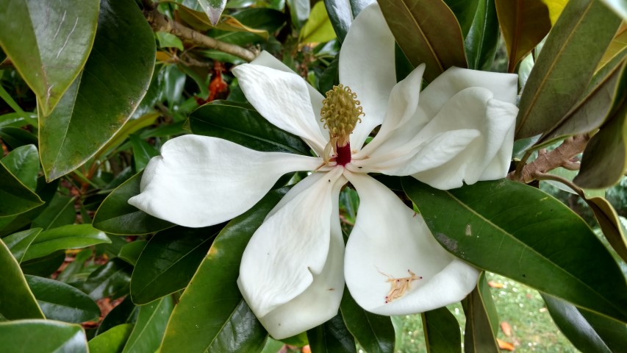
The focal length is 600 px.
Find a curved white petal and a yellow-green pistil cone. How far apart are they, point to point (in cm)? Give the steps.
Curved white petal: pixel (211, 179), depth ≈ 31.9 cm
Yellow-green pistil cone: pixel (339, 117), depth ≈ 33.6 cm
Offset across the image ≈ 7.8 cm
Depth offset = 33.6 − 31.9 = 1.7 cm
Straight-line distance = √(offset across the image² + depth offset²) = √(7.8² + 1.7²) = 8.0 cm
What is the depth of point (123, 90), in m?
0.32
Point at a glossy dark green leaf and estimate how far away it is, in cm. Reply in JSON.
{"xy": [244, 127], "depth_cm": 37.6}
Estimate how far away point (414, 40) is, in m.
0.32
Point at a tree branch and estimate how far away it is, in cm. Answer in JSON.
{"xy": [195, 36], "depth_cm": 47.9}
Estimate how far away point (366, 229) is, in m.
0.31
